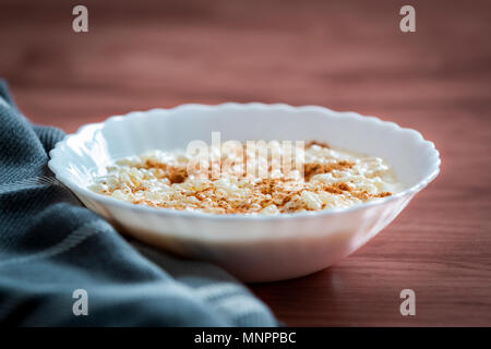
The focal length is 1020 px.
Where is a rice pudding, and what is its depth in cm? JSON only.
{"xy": [244, 189], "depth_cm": 43.1}
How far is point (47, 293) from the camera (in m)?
0.36
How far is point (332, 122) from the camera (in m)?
0.51
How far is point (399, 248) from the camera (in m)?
0.44
